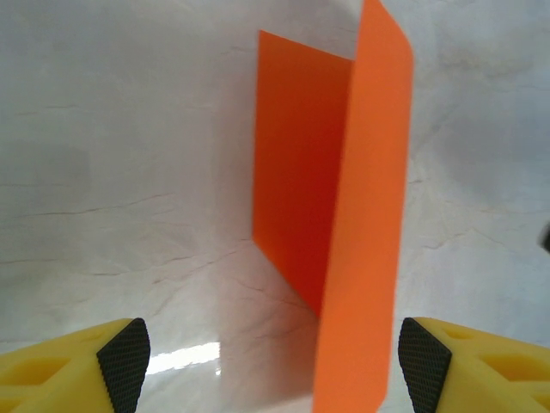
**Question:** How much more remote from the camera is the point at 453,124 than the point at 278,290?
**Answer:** Roughly 75mm farther from the camera.

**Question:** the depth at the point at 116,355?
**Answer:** 77mm.

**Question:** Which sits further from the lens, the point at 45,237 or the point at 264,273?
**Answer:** That's the point at 264,273.

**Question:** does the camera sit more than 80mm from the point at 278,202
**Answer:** yes

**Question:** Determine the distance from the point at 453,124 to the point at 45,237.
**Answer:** It's about 249mm.

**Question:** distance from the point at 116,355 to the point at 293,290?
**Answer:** I get 102mm.

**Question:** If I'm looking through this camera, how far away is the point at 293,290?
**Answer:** 167mm or so.

